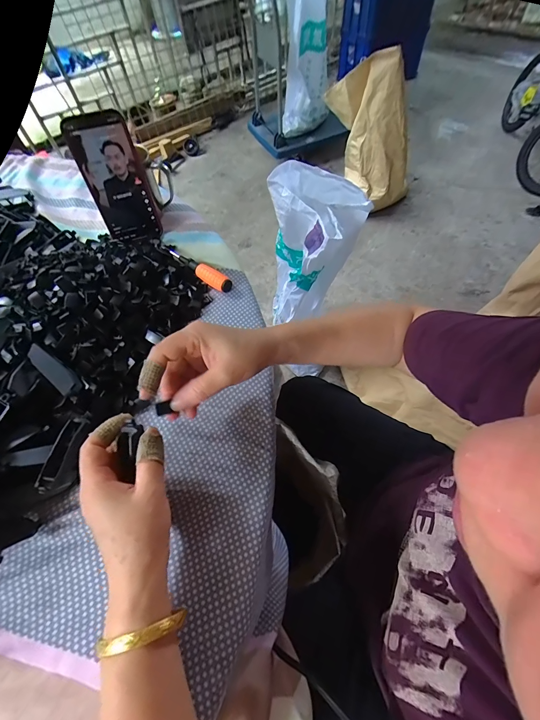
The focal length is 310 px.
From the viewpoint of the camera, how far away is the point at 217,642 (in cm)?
24.0

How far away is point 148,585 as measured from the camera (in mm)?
208

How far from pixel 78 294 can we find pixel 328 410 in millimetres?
479

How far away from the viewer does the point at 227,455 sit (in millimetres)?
314

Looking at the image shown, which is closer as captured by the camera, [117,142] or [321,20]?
[117,142]

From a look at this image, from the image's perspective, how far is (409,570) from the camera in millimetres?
281

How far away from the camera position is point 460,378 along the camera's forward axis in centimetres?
28.1

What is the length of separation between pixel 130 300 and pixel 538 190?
8.139 feet

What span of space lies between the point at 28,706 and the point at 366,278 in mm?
1613

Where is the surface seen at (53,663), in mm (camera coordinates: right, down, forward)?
(-164, 230, 236)

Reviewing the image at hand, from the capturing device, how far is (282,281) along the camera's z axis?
111.7cm

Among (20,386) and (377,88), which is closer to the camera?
(20,386)

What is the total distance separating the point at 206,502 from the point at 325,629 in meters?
0.288

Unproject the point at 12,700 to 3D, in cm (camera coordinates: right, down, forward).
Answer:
(-18.6, 24.7, 22.6)

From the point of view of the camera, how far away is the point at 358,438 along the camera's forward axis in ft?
2.081

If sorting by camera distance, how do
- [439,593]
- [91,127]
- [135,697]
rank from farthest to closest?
[91,127], [439,593], [135,697]

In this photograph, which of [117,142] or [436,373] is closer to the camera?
[436,373]

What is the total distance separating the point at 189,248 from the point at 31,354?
260 millimetres

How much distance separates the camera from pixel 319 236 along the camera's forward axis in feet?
2.561

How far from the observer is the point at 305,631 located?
0.413 m

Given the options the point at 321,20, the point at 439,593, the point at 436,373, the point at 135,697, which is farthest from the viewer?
the point at 321,20

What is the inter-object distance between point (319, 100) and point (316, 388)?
2.060 meters

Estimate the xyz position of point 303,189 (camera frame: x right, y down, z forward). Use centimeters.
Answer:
(9.3, -47.3, 86.4)
